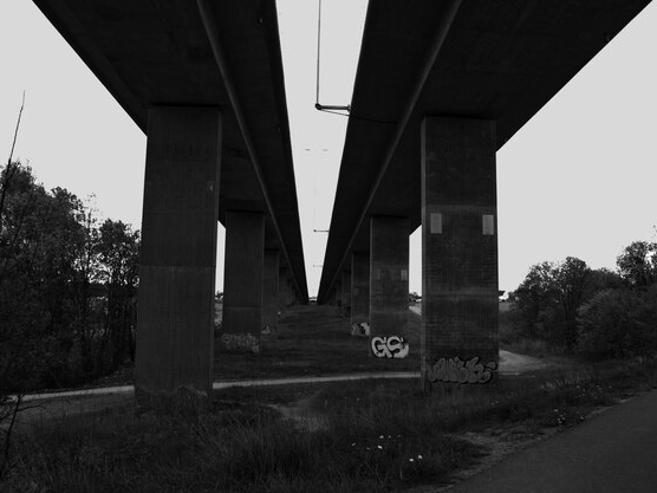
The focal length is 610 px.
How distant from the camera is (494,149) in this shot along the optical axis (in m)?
19.5

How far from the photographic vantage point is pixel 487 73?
15.8 m

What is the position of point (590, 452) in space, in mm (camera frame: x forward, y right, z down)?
(7509, 3215, 2527)

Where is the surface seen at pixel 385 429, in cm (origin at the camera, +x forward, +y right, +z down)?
(843, 79, 254)

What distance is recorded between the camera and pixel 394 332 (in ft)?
121

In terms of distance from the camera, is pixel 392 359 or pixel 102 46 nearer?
pixel 102 46

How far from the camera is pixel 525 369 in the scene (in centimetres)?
2944

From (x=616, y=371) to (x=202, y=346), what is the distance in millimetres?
11229

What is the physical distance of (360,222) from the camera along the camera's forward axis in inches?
1585

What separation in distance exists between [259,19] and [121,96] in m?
6.24

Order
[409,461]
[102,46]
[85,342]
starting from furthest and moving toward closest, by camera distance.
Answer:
[85,342], [102,46], [409,461]

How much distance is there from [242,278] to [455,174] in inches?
761

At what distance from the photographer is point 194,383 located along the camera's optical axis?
17.3 meters

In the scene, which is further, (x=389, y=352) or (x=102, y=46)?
(x=389, y=352)

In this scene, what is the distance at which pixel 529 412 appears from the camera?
389 inches

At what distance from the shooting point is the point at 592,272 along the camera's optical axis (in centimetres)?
5898

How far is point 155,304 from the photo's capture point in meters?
17.3

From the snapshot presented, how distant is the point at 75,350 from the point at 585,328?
2737 cm

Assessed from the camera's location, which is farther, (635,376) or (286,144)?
(286,144)

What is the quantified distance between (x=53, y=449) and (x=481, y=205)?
1432cm

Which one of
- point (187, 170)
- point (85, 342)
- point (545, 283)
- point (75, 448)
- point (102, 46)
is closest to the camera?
point (75, 448)

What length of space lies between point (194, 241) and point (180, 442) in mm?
8663

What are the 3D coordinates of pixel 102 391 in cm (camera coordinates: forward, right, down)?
(2114, -791, 508)
